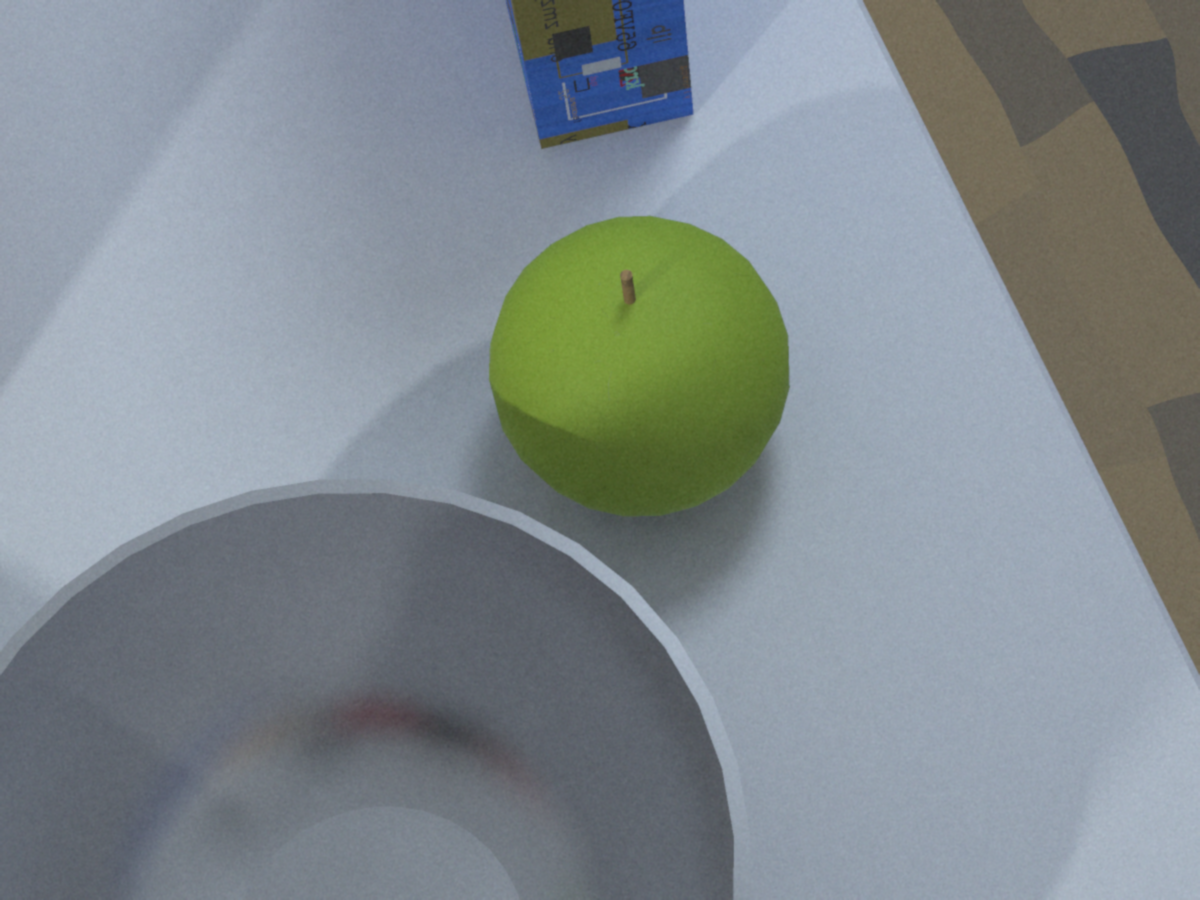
From this vantage point, how far off is the spot at [709, 707] in cm?
Answer: 46.1 cm
what depth is the spot at [1146, 143] at
Give it in cm.
Answer: 139.5 cm
I'm checking: the spot at [630, 676] further than 38 cm from the camera?
Answer: yes
So how far away from us is the spot at [445, 565] in this picture in cm?
Answer: 50.1 cm
What's the range from the camera to the spot at [155, 880] in cm?
Answer: 51.3 cm
Tell me the distance from the camera to the spot at [151, 104]. Give it in cm.
Answer: 61.0 cm
